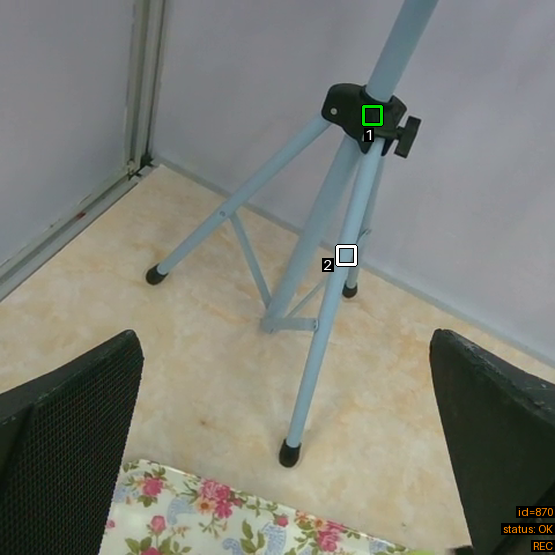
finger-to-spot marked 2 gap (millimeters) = 239
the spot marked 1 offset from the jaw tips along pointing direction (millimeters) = 223
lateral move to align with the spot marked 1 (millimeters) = 58 to the right
